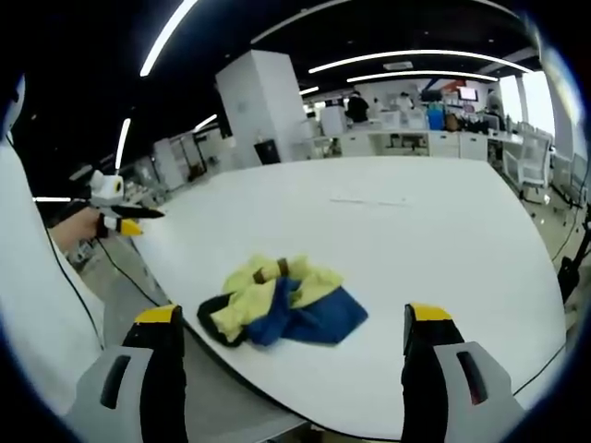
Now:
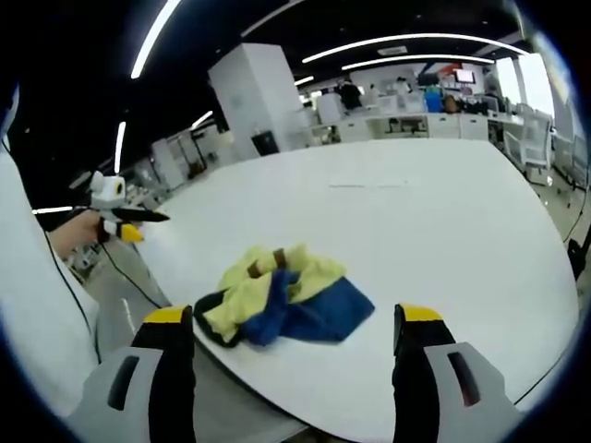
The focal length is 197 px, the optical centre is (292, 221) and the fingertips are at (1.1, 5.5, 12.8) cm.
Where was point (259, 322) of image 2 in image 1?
[262, 324]
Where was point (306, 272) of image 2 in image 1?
[306, 281]
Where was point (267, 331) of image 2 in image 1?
[269, 333]
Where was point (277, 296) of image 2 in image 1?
[280, 301]
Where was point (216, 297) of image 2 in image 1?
[222, 300]
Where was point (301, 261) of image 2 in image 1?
[302, 271]
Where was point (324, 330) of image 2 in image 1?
[322, 333]
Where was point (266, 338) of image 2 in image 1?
[268, 339]
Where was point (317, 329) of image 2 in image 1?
[315, 332]
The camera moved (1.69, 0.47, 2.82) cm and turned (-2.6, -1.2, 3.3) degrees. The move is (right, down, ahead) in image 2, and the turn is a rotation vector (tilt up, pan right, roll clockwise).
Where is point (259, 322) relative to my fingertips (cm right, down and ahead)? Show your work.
Same point in image 1: (262, 324)
Lens distortion: too large to triangulate
Depth by eye ≈ 25.5 cm
Right of the camera ≈ -4.7 cm
Down from the camera ≈ 14.6 cm
Offset = (right, down, depth) - fingertips = (-4.7, 14.6, 25.5) - (1.1, 5.5, 12.8) = (-5.8, 9.1, 12.7) cm
Between the fingers? no
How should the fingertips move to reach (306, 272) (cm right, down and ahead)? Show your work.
Same point in image 1: (306, 281)
Lens distortion: small
Corrected for the turn = (306, 281) rotated by (2.6, 1.2, -3.3) degrees = (313, 270)
Parallax in x = 313 - 306 = 7 px, too small to triangulate
Depth by eye ≈ 33.6 cm
Right of the camera ≈ 2.5 cm
Down from the camera ≈ 8.9 cm
Offset = (right, down, depth) - fingertips = (2.5, 8.9, 33.6) - (1.1, 5.5, 12.8) = (1.4, 3.4, 20.8) cm
Between the fingers? no
